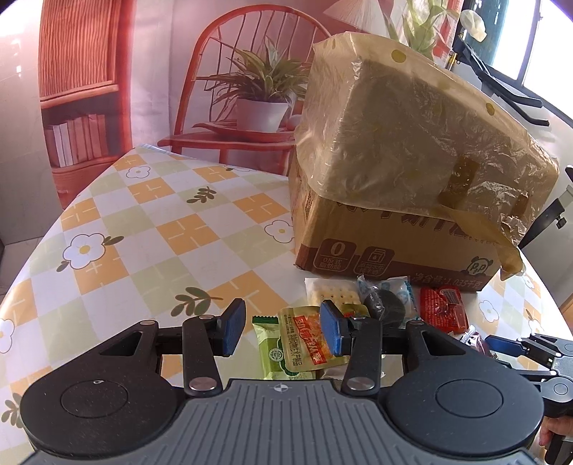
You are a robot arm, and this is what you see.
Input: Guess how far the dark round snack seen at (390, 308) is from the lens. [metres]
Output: 0.237 m
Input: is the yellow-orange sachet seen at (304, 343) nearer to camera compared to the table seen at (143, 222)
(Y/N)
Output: Y
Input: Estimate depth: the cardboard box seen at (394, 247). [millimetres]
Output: 255 mm
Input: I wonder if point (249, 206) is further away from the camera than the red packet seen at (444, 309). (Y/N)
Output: Y
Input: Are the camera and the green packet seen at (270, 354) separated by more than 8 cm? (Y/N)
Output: Y
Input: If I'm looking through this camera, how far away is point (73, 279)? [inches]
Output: 8.2 in
